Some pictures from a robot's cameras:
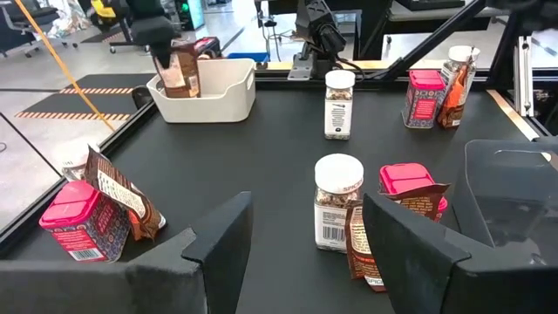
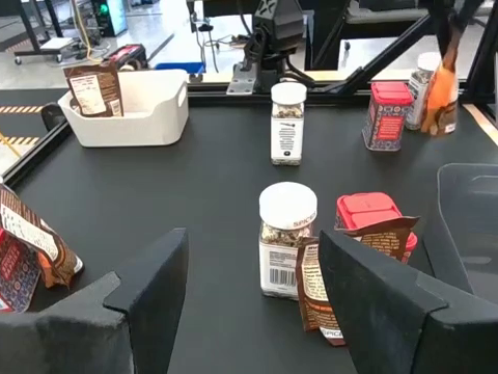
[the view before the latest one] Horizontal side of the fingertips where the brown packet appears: left
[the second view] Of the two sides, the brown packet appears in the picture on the left.
